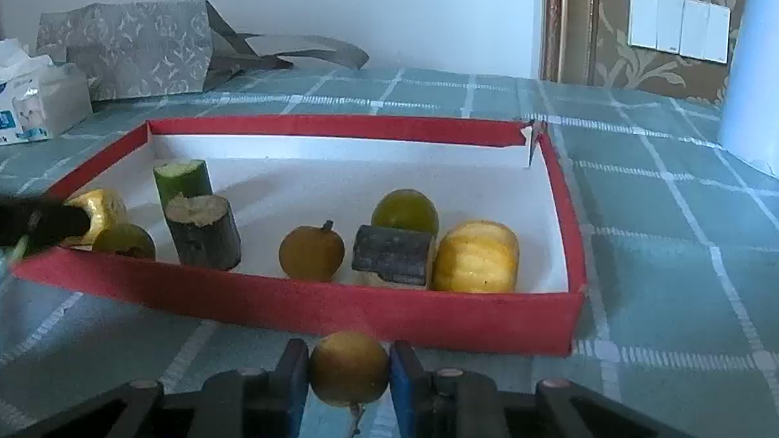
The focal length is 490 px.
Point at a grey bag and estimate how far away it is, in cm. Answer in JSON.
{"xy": [134, 50], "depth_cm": 54.9}
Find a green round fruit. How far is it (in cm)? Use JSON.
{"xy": [405, 213], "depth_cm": 24.1}
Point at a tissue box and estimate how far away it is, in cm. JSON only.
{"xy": [30, 106], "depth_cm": 46.0}
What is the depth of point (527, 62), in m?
0.726
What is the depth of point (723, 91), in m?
0.569
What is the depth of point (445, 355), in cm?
19.3
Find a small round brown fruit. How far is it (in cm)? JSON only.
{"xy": [350, 367], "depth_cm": 13.0}
